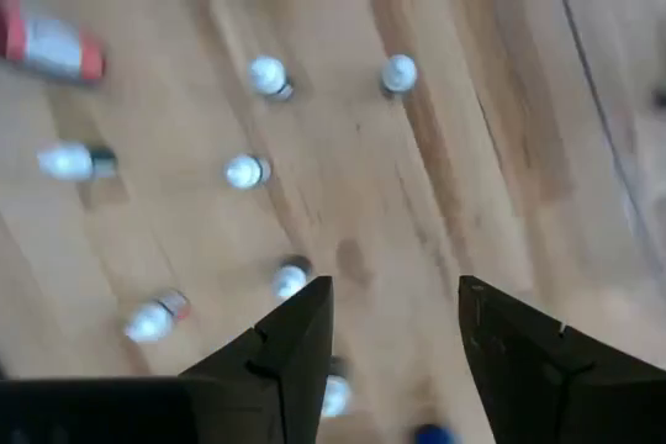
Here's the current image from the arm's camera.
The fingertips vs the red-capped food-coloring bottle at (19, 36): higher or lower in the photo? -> lower
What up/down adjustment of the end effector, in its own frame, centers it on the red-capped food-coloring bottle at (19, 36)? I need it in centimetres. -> up 7.2
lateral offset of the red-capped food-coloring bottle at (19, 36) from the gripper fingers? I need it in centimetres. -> left 16.4
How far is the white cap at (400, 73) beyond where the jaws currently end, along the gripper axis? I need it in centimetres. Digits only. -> 12.0
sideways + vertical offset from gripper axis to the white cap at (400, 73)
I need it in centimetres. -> right 0.9, up 5.6
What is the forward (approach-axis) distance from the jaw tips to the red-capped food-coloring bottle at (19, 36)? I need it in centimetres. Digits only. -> 10.0
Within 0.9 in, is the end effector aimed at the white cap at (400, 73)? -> no
